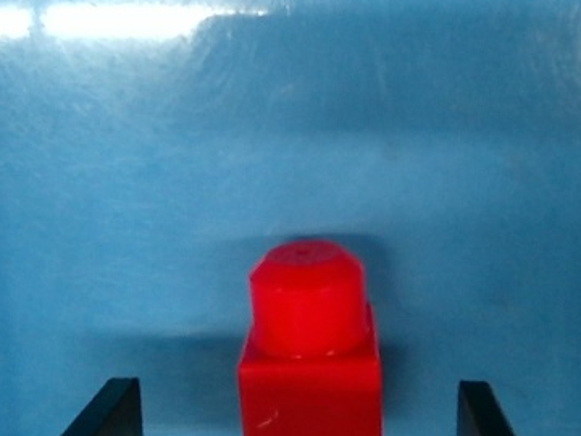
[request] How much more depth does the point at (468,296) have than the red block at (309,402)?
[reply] 24 mm.
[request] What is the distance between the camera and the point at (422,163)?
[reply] 153 mm.
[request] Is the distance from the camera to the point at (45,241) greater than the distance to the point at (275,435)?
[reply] Yes.
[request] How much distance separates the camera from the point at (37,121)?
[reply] 157 mm.
